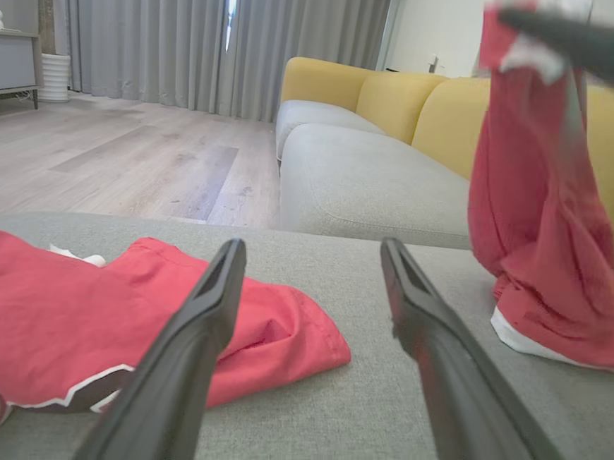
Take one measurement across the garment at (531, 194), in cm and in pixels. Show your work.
True size ≈ 9.8 cm
Endpoints: (468, 209), (594, 180)
Size in the image = √((594 - 468)² + (209 - 180)²) = 129 px
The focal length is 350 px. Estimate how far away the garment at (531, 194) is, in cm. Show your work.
Depth = focal length · true size / size in the image = 350 · 9.8 / 129 = 26.6 cm
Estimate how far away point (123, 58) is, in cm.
320.9
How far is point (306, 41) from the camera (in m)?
3.298
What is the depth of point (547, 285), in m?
0.268
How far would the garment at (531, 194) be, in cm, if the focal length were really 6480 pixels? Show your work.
Depth = focal length · true size / size in the image = 6480 · 9.8 / 129 = 492.3 cm
